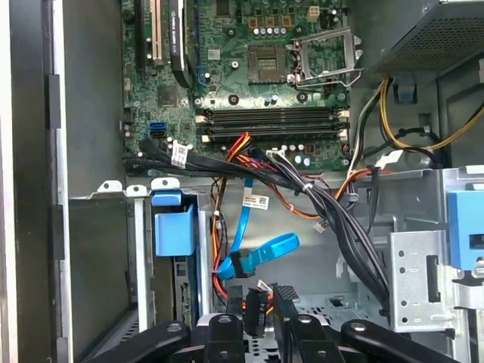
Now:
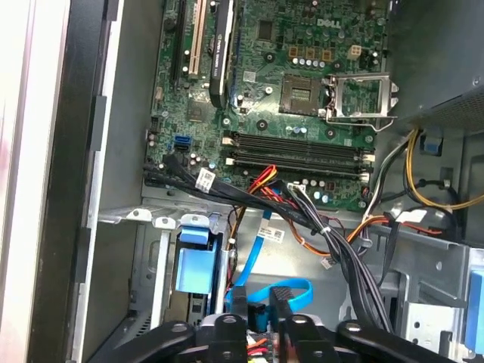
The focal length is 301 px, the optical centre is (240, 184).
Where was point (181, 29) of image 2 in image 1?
[140, 18]
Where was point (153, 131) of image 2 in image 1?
[127, 121]
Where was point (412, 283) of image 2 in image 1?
[399, 222]
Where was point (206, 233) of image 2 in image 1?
[178, 195]
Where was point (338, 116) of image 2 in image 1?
[307, 78]
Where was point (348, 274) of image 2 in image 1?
[335, 226]
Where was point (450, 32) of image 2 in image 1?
out of view
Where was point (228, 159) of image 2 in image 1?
[203, 137]
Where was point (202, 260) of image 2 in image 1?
[178, 222]
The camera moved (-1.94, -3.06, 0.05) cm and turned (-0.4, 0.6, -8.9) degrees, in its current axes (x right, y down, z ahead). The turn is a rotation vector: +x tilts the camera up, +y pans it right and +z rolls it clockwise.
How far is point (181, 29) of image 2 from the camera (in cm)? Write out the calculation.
In image 1: (140, 18)
Lens distortion: small
Without the rotation = (140, 18) rotated by (0.4, -0.6, 8.9) degrees = (163, 1)
Disparity in y = 1 - 29 = -28 px
Pixels from centre = 1 - 184 = -183 px
Depth = (focal length × move down - pixels from centre × move ahead) / disparity = (301 × (-3.06) - (-183) × 0.05) / (-28) = (-921.06 - (-9.15)) / (-28) = -911.91 / (-28) = 32.6 cm
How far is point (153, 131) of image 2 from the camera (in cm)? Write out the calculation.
In image 1: (127, 121)
Lens distortion: small
Without the rotation = (127, 121) rotated by (0.4, -0.6, 8.9) degrees = (135, 101)
Disparity in y = 101 - 131 = -30 px
Pixels from centre = 101 - 184 = -83 px
Depth = (focal length × move down - pixels from centre × move ahead) / disparity = (301 × (-3.06) - (-83) × 0.05) / (-30) = (-921.06 - (-4.15)) / (-30) = -916.91 / (-30) = 30.6 cm
